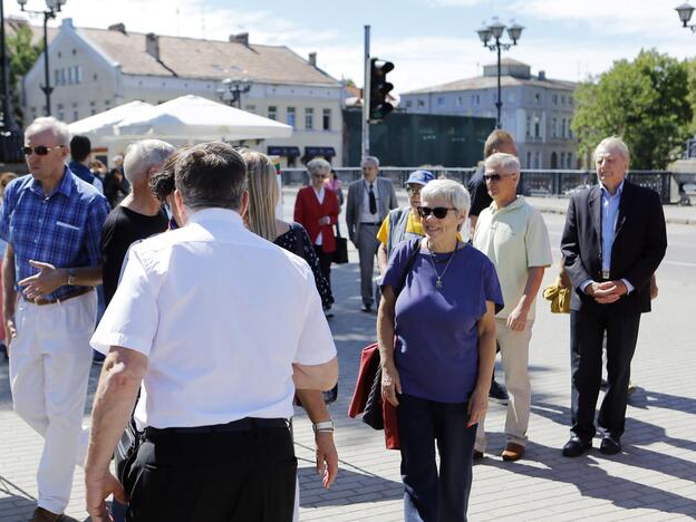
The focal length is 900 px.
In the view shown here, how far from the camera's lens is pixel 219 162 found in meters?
2.59

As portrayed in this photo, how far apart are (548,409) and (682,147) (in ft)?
246

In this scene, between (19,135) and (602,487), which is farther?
(19,135)

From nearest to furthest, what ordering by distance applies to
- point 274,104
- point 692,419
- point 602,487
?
1. point 602,487
2. point 692,419
3. point 274,104

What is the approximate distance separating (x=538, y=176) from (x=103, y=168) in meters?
24.4

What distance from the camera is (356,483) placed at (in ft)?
17.6

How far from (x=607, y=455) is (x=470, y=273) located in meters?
2.41

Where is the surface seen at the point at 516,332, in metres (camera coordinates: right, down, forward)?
(1.09, 0.46, 5.80)

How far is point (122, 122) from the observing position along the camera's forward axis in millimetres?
11823

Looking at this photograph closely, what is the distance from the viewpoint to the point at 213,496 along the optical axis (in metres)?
2.47

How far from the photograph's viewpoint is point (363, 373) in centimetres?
449

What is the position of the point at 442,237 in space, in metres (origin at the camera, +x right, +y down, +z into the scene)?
(0.44, -0.11, 4.20)

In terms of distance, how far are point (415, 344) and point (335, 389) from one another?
0.44 m

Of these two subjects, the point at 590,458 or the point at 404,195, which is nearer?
the point at 590,458

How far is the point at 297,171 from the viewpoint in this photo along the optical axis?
50.2m

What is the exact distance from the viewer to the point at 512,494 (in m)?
5.15

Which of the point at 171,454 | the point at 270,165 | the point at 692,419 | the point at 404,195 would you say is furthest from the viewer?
the point at 404,195

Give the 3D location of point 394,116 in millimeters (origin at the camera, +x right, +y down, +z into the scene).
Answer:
(4103, -12810, 79807)

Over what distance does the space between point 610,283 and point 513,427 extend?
3.64 ft

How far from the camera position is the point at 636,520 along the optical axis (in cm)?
479

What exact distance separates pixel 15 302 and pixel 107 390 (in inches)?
106

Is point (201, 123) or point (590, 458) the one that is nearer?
point (590, 458)

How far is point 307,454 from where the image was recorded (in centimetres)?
597
